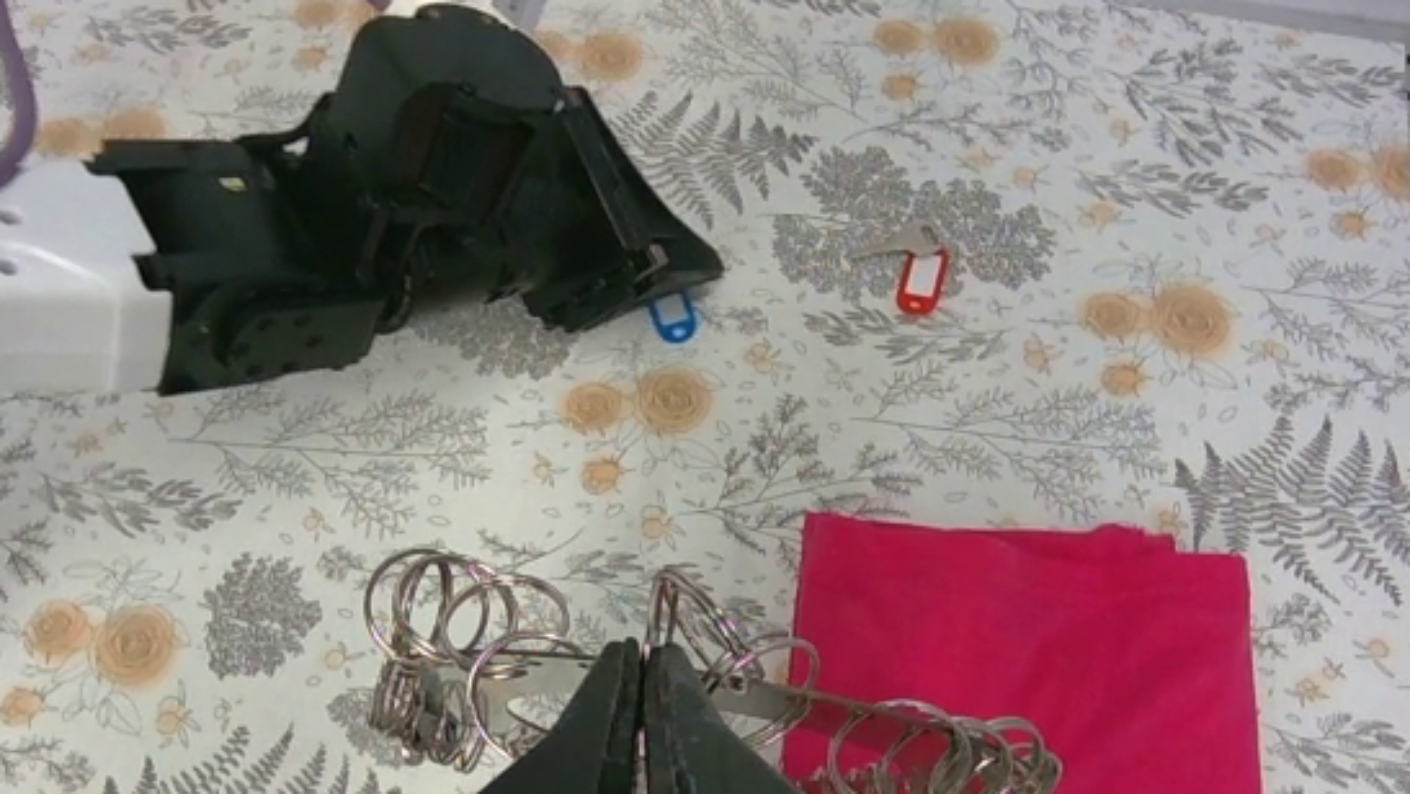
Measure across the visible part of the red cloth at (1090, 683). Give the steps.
Actual size ≈ 19.1 cm
Edges: (821, 674), (1254, 690)
Apparent size = √((1254 − 821)² + (690 − 674)²) = 433 px
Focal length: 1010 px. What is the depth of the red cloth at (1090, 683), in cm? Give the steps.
Depth = focal length × actual size / apparent size = 1010 × 19.1 / 433 = 44.6 cm
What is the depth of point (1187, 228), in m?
0.56
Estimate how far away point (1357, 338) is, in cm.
53.1
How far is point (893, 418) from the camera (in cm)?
51.8
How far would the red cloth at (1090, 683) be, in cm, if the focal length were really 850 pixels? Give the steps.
Depth = focal length × actual size / apparent size = 850 × 19.1 / 433 = 37.5 cm
